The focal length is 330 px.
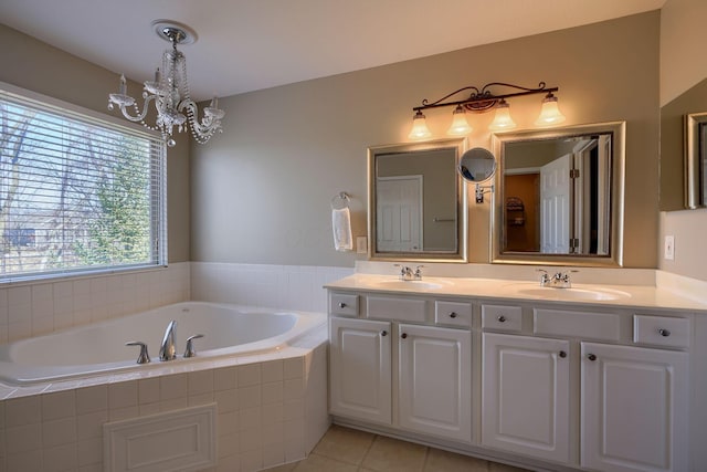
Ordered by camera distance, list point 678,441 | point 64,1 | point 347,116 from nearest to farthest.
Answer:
point 678,441 < point 64,1 < point 347,116

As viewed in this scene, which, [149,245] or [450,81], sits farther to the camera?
[149,245]

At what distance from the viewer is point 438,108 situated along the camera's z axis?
224 cm

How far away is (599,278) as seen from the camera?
190 centimetres

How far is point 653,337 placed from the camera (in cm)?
140

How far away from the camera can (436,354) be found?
5.75 feet

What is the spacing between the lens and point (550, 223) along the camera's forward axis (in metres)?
2.00

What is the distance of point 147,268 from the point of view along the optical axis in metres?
2.71

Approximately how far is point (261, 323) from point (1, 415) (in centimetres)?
148

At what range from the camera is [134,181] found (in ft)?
8.56

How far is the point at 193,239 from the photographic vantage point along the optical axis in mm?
3041

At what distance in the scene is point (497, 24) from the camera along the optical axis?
1913 mm

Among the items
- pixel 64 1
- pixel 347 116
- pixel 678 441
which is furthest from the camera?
pixel 347 116

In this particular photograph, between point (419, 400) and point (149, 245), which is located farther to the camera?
point (149, 245)

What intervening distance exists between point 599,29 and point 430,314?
1.90 m

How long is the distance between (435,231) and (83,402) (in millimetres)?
2044

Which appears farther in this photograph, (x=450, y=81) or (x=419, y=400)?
(x=450, y=81)

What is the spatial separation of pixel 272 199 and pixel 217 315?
1.08 metres

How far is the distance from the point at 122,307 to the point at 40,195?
940 millimetres

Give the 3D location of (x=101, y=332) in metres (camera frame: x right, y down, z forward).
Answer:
(-1.71, 0.65, 2.23)

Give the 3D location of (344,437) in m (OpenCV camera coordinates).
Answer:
(-0.06, 1.20, 1.96)

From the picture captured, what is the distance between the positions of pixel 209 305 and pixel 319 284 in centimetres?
101

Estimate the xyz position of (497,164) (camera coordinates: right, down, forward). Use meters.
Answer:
(0.92, -0.46, 2.08)
